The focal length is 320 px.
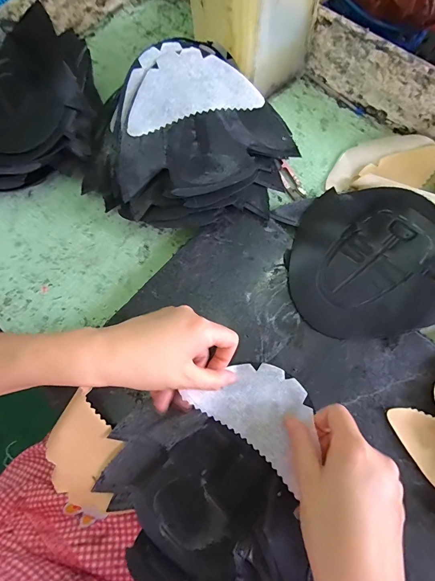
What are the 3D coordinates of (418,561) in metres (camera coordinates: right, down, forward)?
(0.169, 0.227, 0.270)

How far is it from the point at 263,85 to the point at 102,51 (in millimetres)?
257

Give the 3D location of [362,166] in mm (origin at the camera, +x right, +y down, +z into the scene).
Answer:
(182, -155, 402)

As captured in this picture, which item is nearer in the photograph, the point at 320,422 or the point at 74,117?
the point at 320,422

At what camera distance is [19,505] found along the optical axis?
0.369 m

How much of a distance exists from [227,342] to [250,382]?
0.049 metres

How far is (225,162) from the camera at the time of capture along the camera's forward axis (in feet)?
1.091

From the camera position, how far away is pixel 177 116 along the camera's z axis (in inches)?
13.77

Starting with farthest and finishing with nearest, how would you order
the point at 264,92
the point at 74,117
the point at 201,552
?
the point at 264,92, the point at 74,117, the point at 201,552

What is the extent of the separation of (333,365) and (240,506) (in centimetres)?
15.1

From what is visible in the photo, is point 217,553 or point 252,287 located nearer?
point 217,553

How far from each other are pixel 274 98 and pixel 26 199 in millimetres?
362

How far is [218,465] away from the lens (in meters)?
0.283

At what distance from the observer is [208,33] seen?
0.401 metres

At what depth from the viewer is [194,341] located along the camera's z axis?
267mm

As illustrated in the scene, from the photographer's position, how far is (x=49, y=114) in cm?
36.0

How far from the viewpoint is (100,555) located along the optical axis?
0.330 metres

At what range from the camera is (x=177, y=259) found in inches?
13.93

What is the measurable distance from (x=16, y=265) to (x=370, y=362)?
0.410 m

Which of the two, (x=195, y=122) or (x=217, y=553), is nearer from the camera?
(x=217, y=553)

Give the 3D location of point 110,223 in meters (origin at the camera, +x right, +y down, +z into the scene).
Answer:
(-0.133, -0.083, 0.398)

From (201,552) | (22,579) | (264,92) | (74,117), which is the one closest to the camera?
(201,552)

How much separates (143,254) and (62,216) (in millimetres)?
117
